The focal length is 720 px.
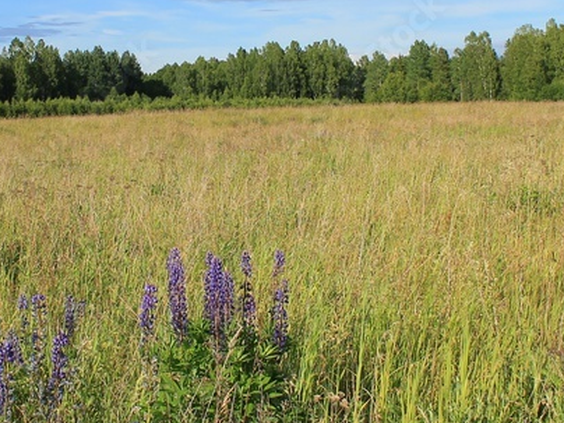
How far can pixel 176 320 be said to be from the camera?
2833 mm

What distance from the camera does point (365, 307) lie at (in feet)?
12.2

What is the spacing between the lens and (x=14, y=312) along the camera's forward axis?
3977mm

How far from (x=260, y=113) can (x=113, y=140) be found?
10014mm

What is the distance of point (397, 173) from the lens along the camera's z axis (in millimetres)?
7601

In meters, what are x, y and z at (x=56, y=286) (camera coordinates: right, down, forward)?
(-1.37, 0.45, 4.35)

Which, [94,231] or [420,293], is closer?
[420,293]

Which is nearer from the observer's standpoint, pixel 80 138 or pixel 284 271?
pixel 284 271

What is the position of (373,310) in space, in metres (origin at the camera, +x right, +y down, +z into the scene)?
(0.43, 0.47, 3.66)

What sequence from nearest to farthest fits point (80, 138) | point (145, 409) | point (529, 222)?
point (145, 409) → point (529, 222) → point (80, 138)

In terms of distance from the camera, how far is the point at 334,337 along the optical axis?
3299 mm

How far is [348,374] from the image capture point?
10.5 ft

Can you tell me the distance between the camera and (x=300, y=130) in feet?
51.6

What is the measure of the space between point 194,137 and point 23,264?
9876mm

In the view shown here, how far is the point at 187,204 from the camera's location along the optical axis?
19.1 ft

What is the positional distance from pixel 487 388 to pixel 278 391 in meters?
0.87

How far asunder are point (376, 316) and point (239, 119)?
18.2 metres

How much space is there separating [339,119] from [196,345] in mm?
17010

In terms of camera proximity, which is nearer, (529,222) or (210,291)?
(210,291)

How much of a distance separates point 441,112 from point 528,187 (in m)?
14.9

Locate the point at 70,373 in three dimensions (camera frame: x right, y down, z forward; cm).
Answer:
(-75, 56, 256)

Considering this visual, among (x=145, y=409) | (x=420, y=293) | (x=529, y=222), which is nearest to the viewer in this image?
(x=145, y=409)

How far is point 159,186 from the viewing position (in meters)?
7.53
